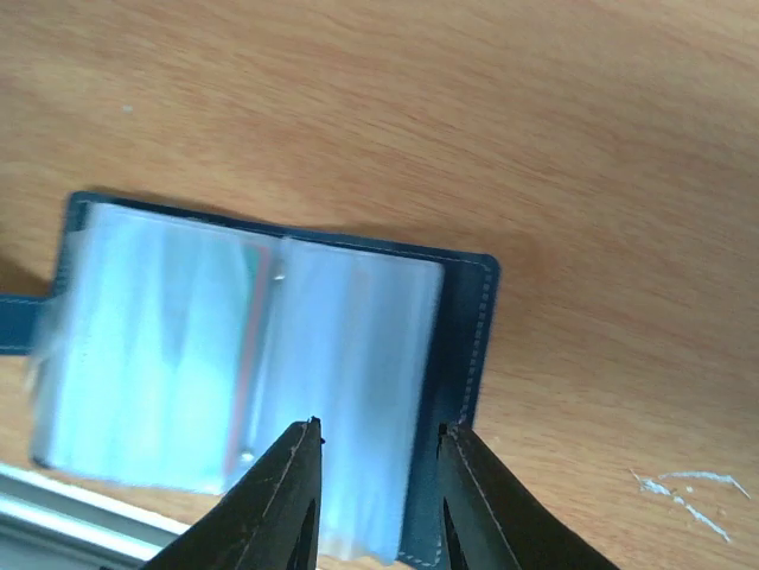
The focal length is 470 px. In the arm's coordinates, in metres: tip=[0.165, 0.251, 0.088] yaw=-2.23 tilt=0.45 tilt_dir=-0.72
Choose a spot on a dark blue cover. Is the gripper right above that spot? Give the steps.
Dark blue cover: pixel (470, 282)
Where the gripper would land: (373, 376)
Gap right in the picture ≈ 0.037 m
Gap up in the picture ≈ 0.034 m
Picture right, in the arm's axes = (cos(yaw), sin(yaw)) = (cos(-2.23), sin(-2.23)) = (-0.612, -0.790)
Picture up, in the arm's axes = (-sin(yaw), cos(yaw)) = (0.790, -0.612)
Move = gap right × picture right + gap up × picture up = 0.037 × (-0.612, -0.790) + 0.034 × (0.790, -0.612) = (0.004, -0.050) m
New position = tip + move = (0.165, 0.251) + (0.004, -0.050) = (0.169, 0.201) m
Distance to move = √(0.004² + (-0.050)²) = 0.050 m
Lined up (within 0.02 m)? 0.050 ≥ 0.02, so no
